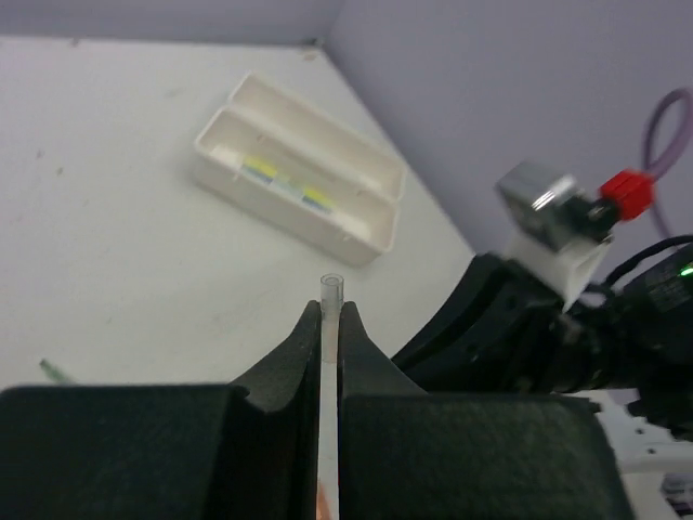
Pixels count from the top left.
<question>The white two-compartment tray at pixel (277, 157) — how wide is it in reality, in centimetres?</question>
<answer>27.4 centimetres</answer>
<question>How far does the white two-compartment tray at pixel (277, 157) lie from the point of view of this shot, in centimetres?</question>
<answer>57.5 centimetres</answer>
